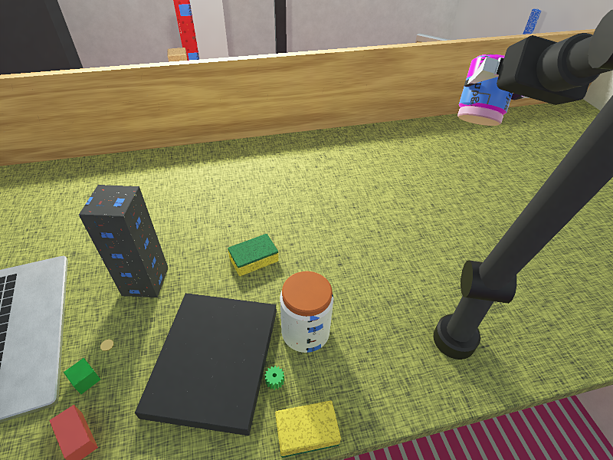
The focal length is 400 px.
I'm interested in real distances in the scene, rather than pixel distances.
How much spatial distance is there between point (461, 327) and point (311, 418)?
0.889 feet

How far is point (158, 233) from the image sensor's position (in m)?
0.860

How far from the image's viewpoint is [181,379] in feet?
2.003

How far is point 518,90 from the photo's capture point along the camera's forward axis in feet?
1.756

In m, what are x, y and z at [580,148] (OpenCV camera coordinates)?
(0.235, -0.070, 0.342)

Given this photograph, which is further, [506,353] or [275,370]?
[506,353]

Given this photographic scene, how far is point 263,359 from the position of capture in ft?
2.087

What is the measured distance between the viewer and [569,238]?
0.877 meters

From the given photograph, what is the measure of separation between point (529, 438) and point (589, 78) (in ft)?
4.741

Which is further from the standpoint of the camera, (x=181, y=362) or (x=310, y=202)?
(x=310, y=202)

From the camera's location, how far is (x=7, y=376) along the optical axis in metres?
0.621

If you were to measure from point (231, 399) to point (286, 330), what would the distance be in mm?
131

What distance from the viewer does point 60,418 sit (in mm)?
560

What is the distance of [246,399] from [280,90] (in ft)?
2.542

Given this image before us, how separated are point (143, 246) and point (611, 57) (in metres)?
0.666

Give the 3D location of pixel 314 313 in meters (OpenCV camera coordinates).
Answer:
(0.012, 0.123, 0.591)

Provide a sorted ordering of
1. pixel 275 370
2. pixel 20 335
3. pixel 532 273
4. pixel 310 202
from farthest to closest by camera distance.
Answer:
1. pixel 310 202
2. pixel 532 273
3. pixel 20 335
4. pixel 275 370

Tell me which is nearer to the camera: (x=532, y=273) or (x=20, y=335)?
(x=20, y=335)

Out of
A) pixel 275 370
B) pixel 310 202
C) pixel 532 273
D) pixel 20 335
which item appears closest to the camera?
pixel 275 370

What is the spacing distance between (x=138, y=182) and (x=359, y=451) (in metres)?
0.770

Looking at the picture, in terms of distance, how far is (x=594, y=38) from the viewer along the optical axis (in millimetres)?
415

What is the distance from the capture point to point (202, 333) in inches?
26.19

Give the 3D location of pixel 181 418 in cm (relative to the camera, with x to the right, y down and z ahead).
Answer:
(-17.9, 26.9, 57.0)
